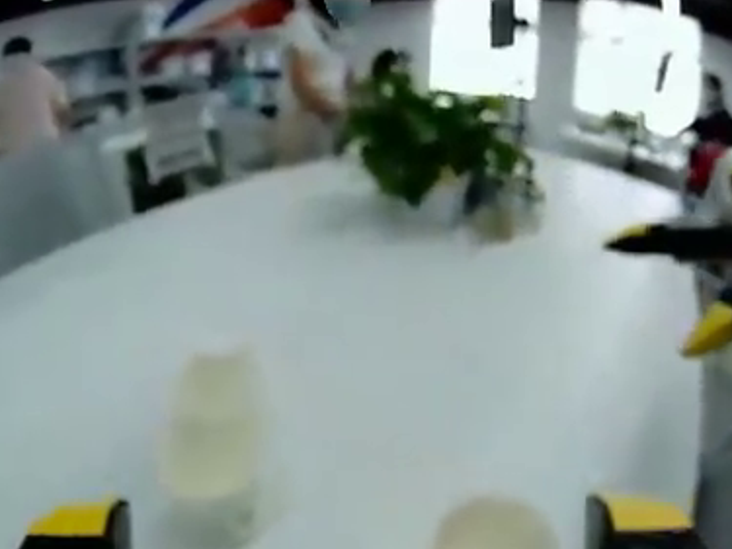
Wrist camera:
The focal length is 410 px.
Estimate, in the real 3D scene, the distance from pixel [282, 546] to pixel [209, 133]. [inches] 115.2
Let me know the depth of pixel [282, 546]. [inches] 10.4
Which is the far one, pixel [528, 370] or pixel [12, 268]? pixel [12, 268]
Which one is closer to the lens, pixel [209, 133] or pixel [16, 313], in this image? pixel [16, 313]
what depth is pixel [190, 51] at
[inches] 173.1
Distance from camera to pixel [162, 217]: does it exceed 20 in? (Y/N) Y
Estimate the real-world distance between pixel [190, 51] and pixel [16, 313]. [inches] 199.7
